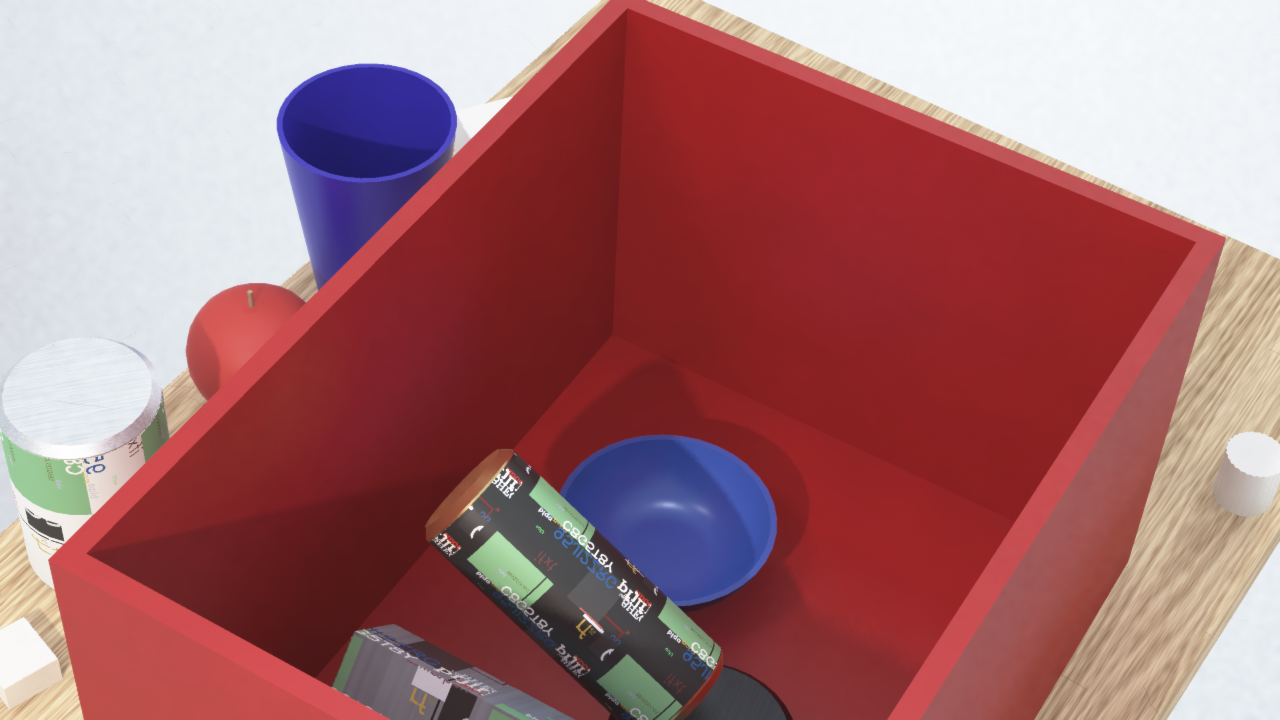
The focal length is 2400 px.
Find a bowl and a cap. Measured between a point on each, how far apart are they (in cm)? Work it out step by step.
Bowl: pixel (678, 514), depth ≈ 117.6 cm
Cap: pixel (1248, 474), depth ≈ 117.8 cm
Difference across the image ≈ 28.0 cm
Depth difference = 117.8 - 117.6 = 0.2 cm
Distance = √(difference across the image² + depth difference²) = √(28.0² + 0.2²) = 28.0 cm
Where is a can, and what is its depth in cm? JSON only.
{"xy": [76, 434], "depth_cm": 106.0}
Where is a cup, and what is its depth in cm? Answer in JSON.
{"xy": [360, 142], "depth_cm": 126.3}
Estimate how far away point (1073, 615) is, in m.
1.081
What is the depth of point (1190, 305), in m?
1.005
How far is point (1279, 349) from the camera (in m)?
1.280
